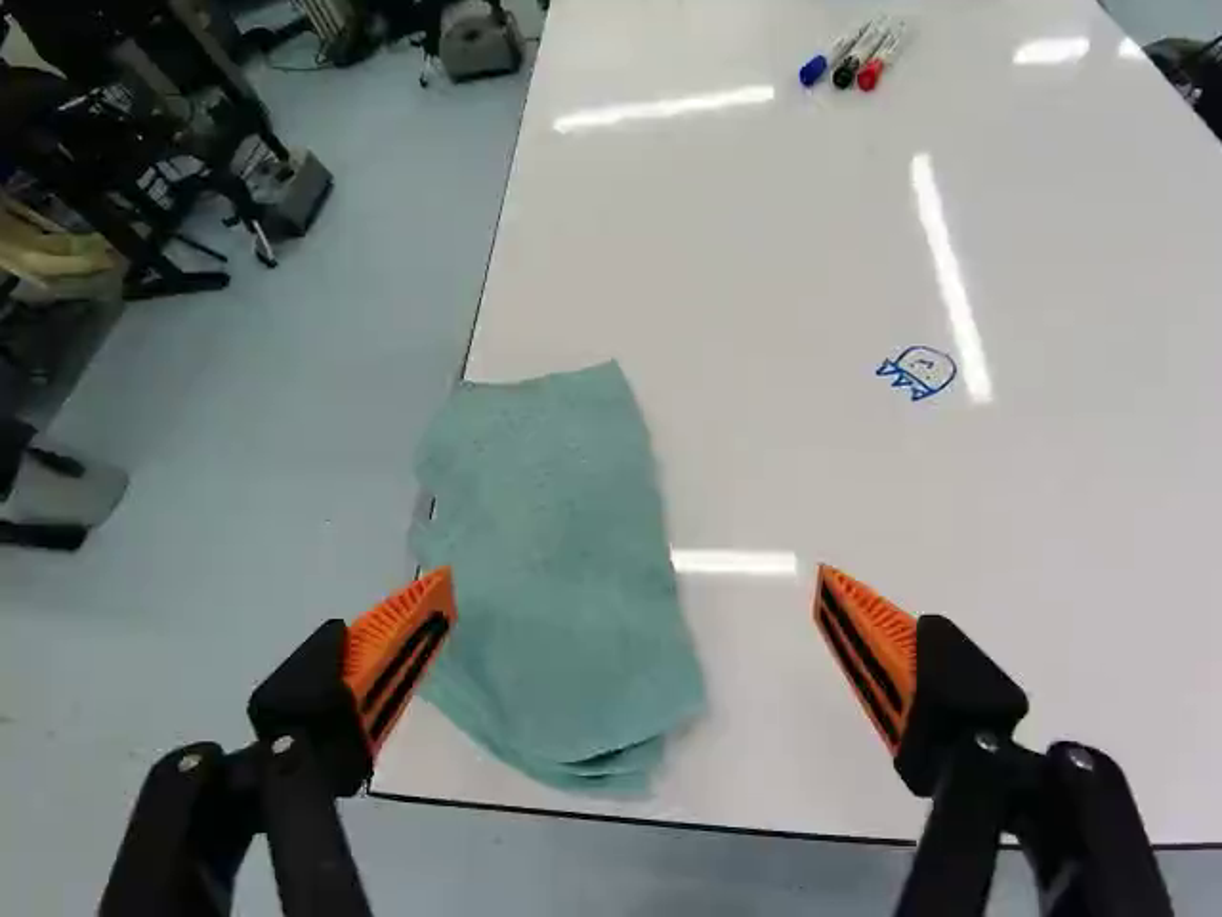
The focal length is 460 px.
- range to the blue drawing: 0.294 m
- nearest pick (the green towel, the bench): The green towel
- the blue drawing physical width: 0.036 m
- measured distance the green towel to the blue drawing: 0.261 m
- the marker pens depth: 0.426 m
